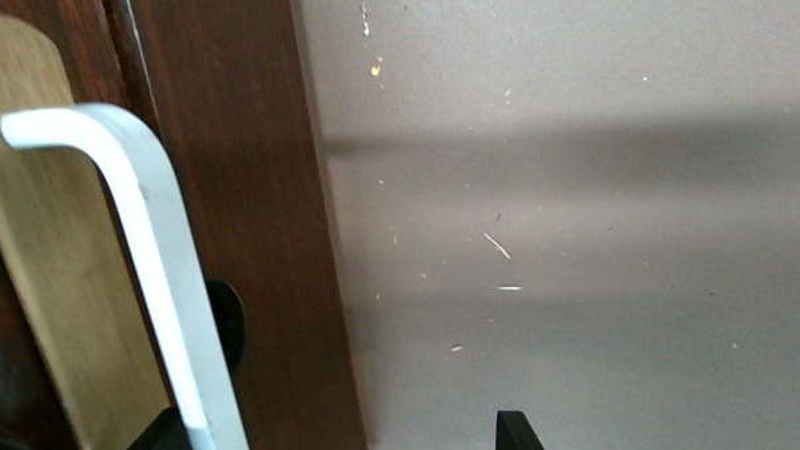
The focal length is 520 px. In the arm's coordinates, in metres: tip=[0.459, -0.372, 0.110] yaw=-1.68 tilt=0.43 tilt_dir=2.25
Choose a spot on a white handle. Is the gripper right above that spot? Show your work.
White handle: at (130, 158)
Where the gripper would land: (427, 263)
Gap right in the image ≈ -0.029 m
Gap up in the image ≈ 0.093 m
Image right, in the arm's axes = (cos(yaw), sin(yaw)) = (cos(-1.68), sin(-1.68)) = (-0.109, -0.994)
Image up, in the arm's axes = (-sin(yaw), cos(yaw)) = (0.994, -0.109)
Move = gap right × image right + gap up × image up = -0.029 × (-0.109, -0.994) + 0.093 × (0.994, -0.109) = (0.096, 0.019) m
Target = tip + move = (0.459, -0.372) + (0.096, 0.019) = (0.555, -0.353) m
Length of the move = √(0.096² + 0.019²) = 0.098 m
Lined up (within 0.02 m)? 0.098 ≥ 0.02, so no
